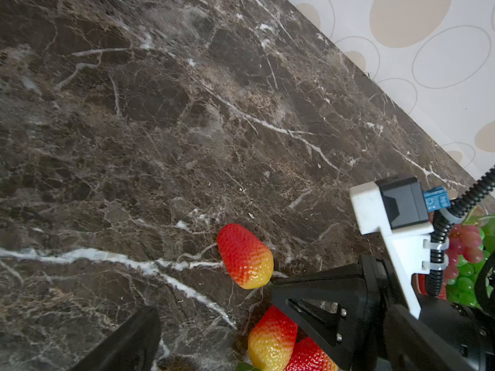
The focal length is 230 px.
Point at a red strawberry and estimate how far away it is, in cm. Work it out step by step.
Position in the image: (247, 258)
Endpoints: (225, 265), (265, 245)
Span in pixels = sqrt((265 - 225)^2 + (265 - 245)^2) = 45 px
Real span: about 3.8 cm
Distance from the camera = focal length * real span / span in pixels = 230 * 3.8 / 45 = 19.4 cm
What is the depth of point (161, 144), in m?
0.215
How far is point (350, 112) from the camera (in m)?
0.373
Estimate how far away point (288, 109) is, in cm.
30.6
